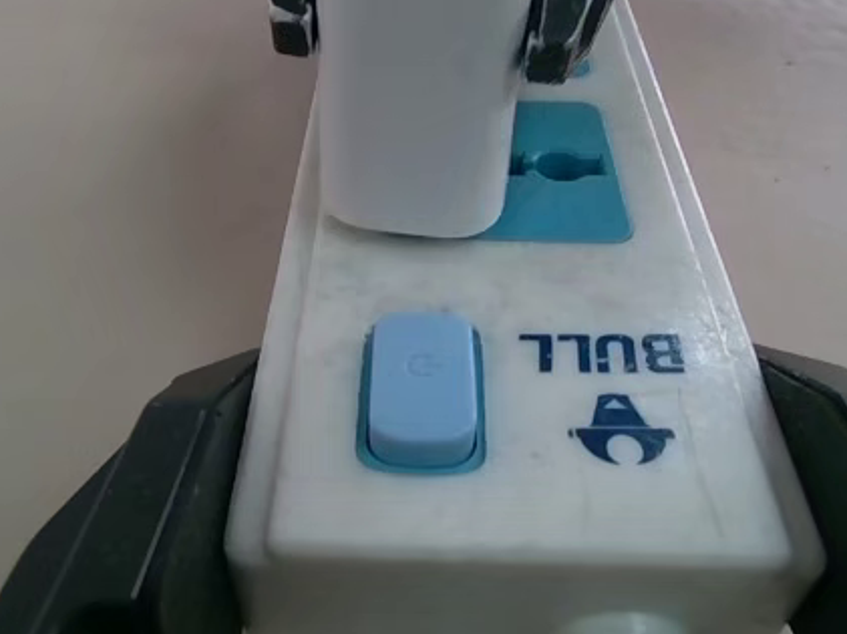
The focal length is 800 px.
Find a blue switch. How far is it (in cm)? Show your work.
Position in the image: (421, 389)
Edges: (361, 392), (483, 392)
Span in pixels = 483 - 361 = 122 px
Real span ≈ 1.3 cm
Depth = focal length · real span / span in pixels = 800 · 1.3 / 122 = 8.5 cm
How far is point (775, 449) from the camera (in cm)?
8.2
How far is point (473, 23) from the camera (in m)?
0.08
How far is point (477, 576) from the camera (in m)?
0.08
